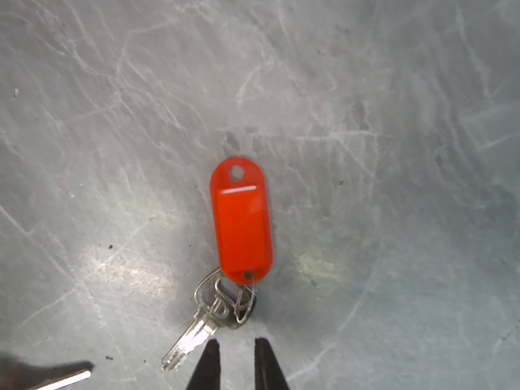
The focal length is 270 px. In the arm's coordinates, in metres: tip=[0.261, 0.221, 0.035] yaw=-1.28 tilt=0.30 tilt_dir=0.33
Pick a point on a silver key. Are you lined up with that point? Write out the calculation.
Silver key: at (216, 312)
Where the gripper would land: (234, 314)
Offset right in the image ≈ -0.008 m
Offset up in the image ≈ 0.001 m
Image right, in the arm's axes = (cos(yaw), sin(yaw)) = (cos(-1.28), sin(-1.28)) = (0.287, -0.958)
Image up, in the arm's axes = (-sin(yaw), cos(yaw)) = (0.958, 0.287)
Move = offset right * image right + offset up * image up = -0.008 * (0.287, -0.958) + 0.001 * (0.958, 0.287) = (-0.001, 0.008) m
Goal = tip + move = (0.261, 0.221) + (-0.001, 0.008) = (0.260, 0.229) m
Distance to move = sqrt((-0.001)^2 + 0.008^2) = 0.008 m
Lined up (within 0.02 m)? 0.008 < 0.02, so yes
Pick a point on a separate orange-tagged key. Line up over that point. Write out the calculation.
Separate orange-tagged key: at (239, 195)
Where the gripper would land: (234, 314)
Offset right in the image ≈ 0.003 m
Offset up in the image ≈ 0.050 m
Image right, in the arm's axes = (cos(yaw), sin(yaw)) = (cos(-1.28), sin(-1.28)) = (0.287, -0.958)
Image up, in the arm's axes = (-sin(yaw), cos(yaw)) = (0.958, 0.287)
Move = offset right * image right + offset up * image up = 0.003 * (0.287, -0.958) + 0.050 * (0.958, 0.287) = (0.049, 0.011) m
Goal = tip + move = (0.261, 0.221) + (0.049, 0.011) = (0.310, 0.232) m
Distance to move = sqrt(0.049^2 + 0.011^2) = 0.050 m
Lined up to begin with (within 0.02 m)? 0.050 >= 0.02, so no
